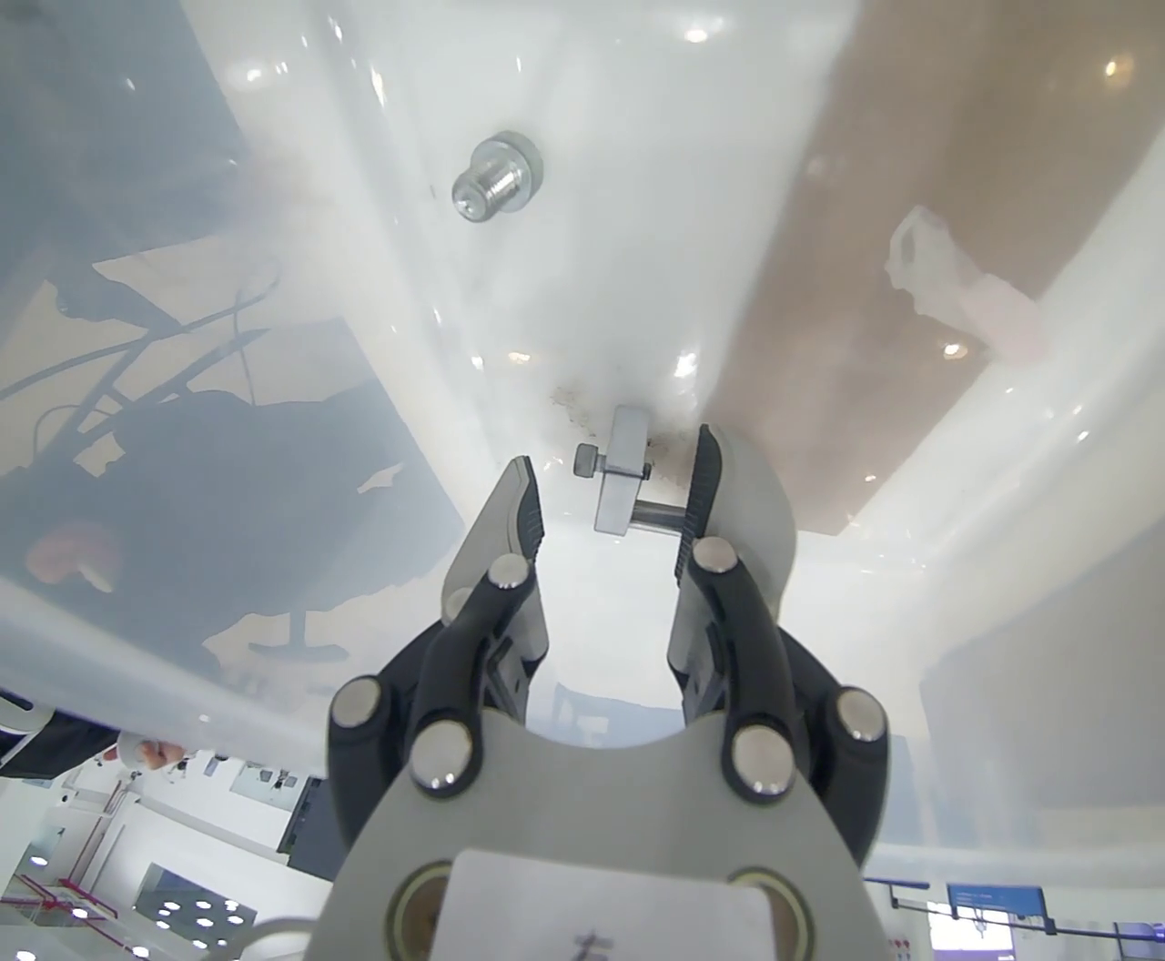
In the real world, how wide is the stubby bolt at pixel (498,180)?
~13 mm

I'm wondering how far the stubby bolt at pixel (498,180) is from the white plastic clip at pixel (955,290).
~97 mm

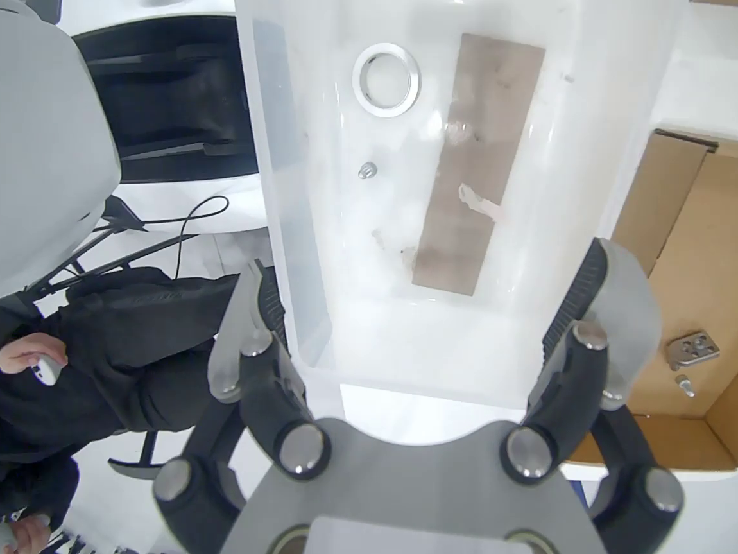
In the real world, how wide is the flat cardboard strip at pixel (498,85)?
~58 mm

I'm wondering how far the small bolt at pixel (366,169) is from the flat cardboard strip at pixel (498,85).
~118 mm

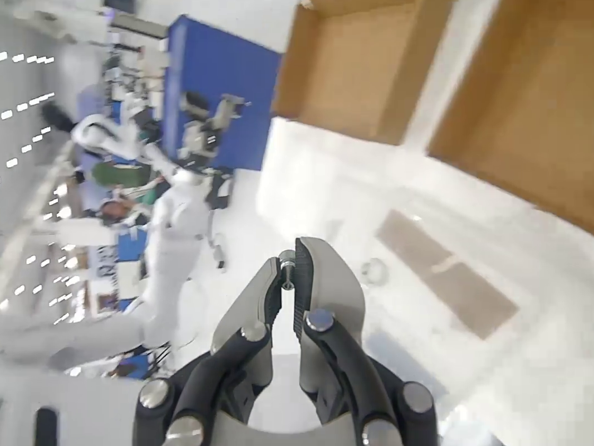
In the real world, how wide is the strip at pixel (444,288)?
~58 mm

